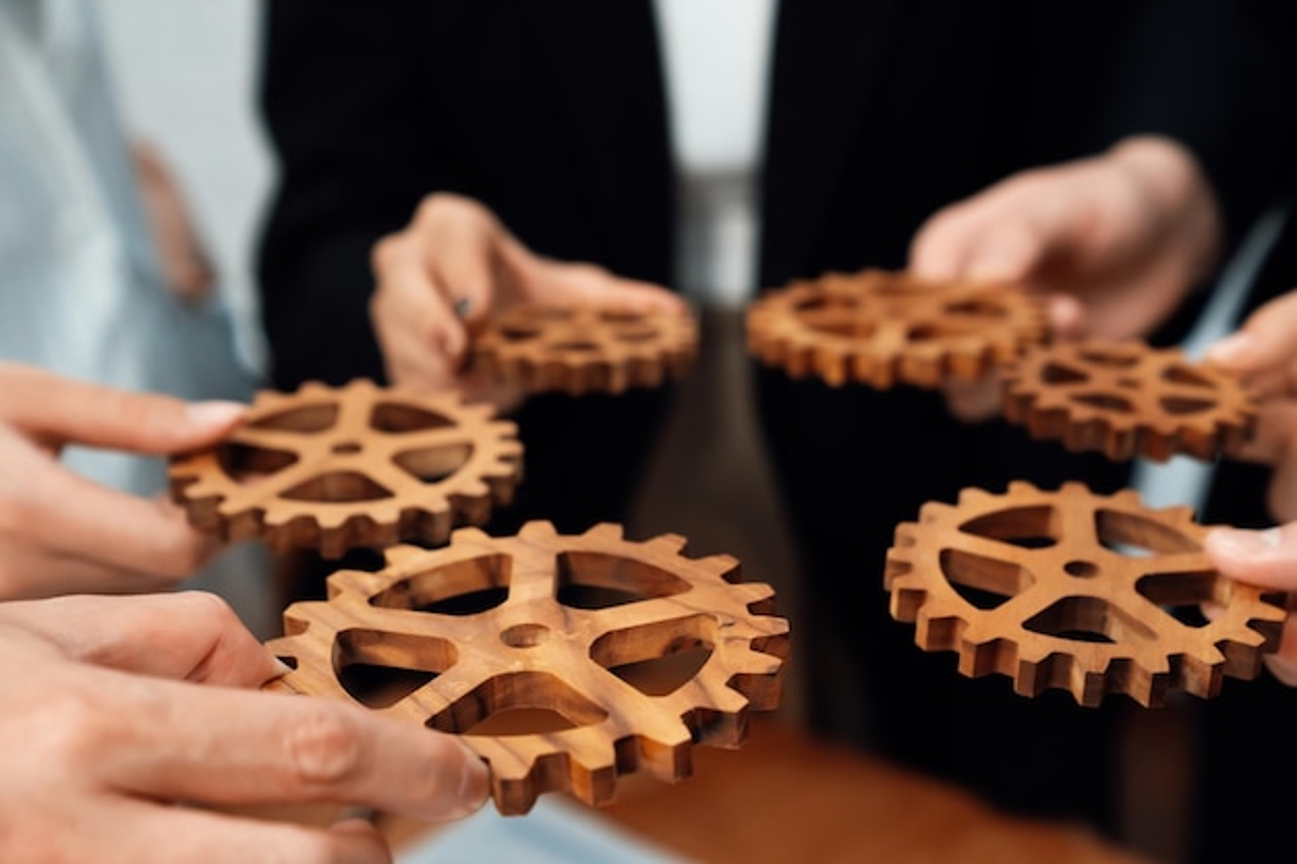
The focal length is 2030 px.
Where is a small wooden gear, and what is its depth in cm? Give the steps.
Location: (550, 651)
Opposite edges: (268, 643), (782, 668)
Span in the image = sqrt((782 - 268)^2 + (668 - 643)^2) = 515 px
Actual span: about 10.3 cm
Depth = focal length * actual span / span in the image = 2030 * 10.3 / 515 = 40.6 cm
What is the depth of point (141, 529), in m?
0.465
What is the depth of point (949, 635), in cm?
42.0
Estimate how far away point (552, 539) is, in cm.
44.0
